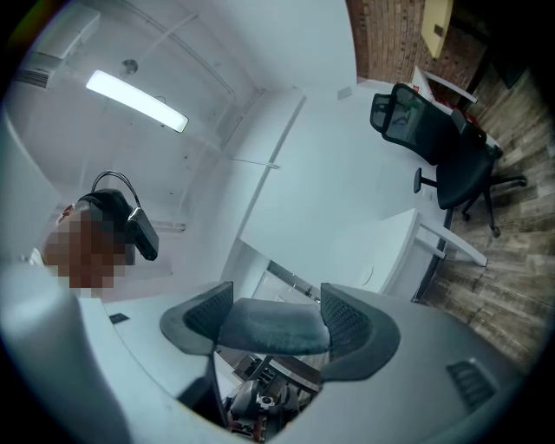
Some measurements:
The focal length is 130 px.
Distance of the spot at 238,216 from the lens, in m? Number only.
1.772
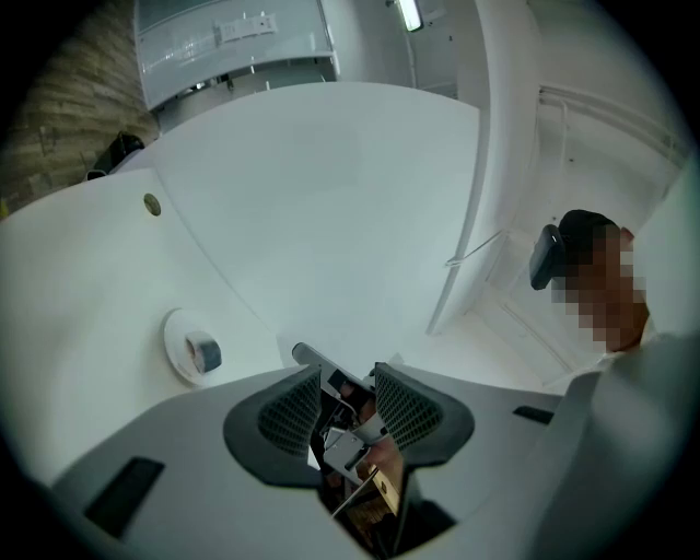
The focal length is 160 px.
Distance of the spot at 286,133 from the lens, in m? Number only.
0.352
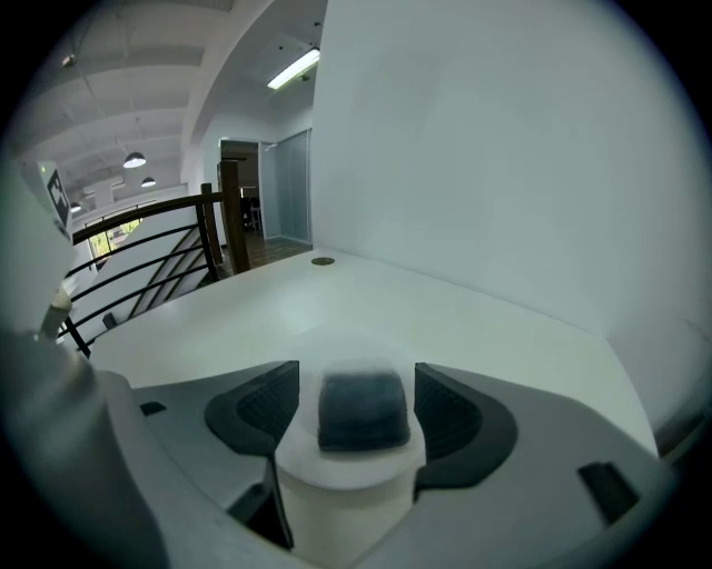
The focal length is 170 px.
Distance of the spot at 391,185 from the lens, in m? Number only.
0.353
